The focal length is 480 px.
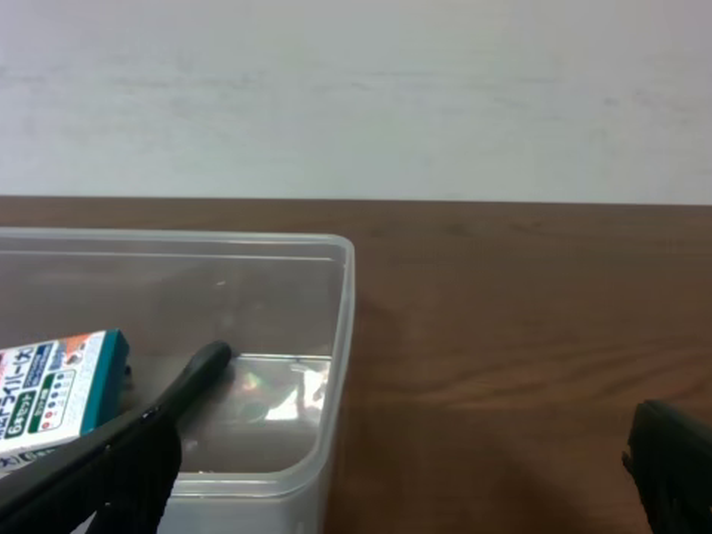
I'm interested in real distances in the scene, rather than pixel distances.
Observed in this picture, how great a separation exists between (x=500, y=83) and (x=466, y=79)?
0.04m

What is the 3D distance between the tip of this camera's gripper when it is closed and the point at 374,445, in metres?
0.21

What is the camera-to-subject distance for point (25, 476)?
67mm

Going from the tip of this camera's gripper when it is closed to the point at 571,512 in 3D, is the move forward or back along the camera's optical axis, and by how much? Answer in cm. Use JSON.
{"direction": "forward", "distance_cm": 15.8}

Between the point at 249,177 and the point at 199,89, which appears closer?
the point at 199,89

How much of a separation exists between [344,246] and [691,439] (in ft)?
0.81

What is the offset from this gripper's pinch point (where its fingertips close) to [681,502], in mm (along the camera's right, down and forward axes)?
(48, 6, -17)

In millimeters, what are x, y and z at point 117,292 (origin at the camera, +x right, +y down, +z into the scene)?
(-164, 18, 347)

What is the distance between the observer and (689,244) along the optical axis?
509 millimetres

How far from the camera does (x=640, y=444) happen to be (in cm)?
8.8

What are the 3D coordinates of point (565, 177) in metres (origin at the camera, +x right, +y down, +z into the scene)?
(0.266, -0.114, 0.587)

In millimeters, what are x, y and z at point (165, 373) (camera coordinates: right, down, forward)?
(-136, 76, 356)

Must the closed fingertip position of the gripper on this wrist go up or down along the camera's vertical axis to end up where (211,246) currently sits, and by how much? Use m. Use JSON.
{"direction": "up", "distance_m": 0.048}

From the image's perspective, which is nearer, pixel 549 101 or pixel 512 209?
pixel 549 101

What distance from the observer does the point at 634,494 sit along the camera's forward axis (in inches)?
10.21

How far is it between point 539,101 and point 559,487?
0.43 metres

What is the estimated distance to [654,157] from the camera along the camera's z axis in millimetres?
569

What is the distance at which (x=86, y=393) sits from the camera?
0.940 ft

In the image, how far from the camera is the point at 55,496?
6.7 cm

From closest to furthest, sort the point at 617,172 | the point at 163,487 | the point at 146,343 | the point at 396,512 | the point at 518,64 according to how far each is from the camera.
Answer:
the point at 163,487
the point at 396,512
the point at 146,343
the point at 518,64
the point at 617,172

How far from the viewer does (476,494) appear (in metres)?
0.27

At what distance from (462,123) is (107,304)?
1.353 ft

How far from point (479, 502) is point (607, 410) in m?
0.12

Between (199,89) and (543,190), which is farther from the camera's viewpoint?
(543,190)

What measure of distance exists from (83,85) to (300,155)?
24.5 cm

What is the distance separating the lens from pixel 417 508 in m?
0.26

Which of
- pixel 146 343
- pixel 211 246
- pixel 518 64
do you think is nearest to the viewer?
pixel 211 246
